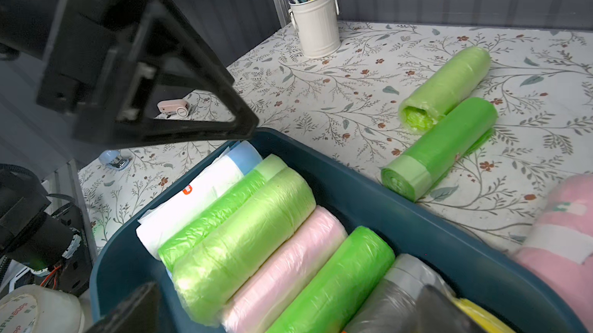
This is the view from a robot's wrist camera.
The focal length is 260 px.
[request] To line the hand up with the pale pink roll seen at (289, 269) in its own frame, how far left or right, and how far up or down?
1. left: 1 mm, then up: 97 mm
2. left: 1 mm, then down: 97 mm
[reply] 2
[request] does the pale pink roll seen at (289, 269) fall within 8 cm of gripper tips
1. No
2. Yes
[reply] 1
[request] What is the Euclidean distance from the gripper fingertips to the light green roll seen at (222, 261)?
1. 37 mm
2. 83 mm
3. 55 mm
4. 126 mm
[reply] 4
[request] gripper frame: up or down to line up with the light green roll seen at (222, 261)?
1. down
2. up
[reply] 1
